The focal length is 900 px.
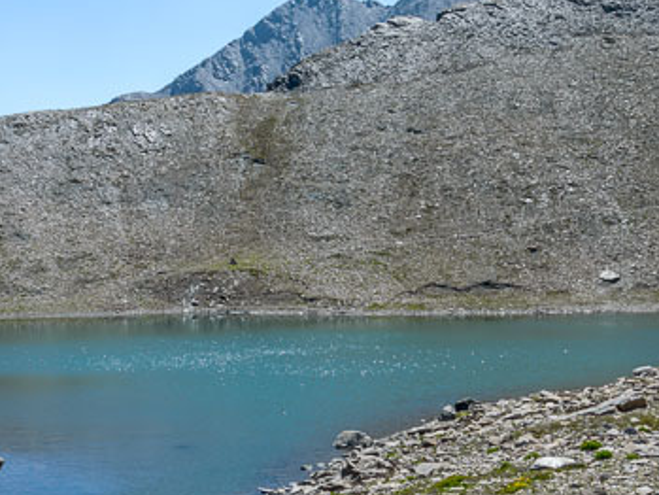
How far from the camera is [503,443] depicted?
102ft

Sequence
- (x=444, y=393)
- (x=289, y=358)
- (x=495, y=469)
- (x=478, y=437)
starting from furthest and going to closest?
(x=289, y=358), (x=444, y=393), (x=478, y=437), (x=495, y=469)

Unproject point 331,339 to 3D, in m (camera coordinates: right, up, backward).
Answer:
(0.20, -7.75, -76.49)

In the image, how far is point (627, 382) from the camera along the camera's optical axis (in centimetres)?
3821

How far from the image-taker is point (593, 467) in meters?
25.0

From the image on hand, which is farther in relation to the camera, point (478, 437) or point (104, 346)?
point (104, 346)

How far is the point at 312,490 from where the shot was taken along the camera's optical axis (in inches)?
1165

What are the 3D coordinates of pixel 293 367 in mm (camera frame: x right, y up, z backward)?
(-2380, -8041, -60757)

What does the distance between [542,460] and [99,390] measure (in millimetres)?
34892

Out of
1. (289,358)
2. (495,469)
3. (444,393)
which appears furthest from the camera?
(289,358)

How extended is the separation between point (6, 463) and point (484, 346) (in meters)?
39.6

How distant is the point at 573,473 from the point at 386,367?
34270 millimetres

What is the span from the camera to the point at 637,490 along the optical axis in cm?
2216

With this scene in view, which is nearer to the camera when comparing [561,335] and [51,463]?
[51,463]

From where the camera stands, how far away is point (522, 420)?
113 ft

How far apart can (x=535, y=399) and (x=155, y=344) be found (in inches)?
1754

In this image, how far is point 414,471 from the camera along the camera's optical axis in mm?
28864

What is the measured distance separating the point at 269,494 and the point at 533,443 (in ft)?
29.3

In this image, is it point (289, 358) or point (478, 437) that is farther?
point (289, 358)

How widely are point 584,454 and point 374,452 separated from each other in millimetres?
9031

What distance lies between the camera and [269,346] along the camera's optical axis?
7259cm

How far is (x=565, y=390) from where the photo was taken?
44.4 metres

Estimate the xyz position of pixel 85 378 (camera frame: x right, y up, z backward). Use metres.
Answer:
(-15.82, -8.52, -59.14)
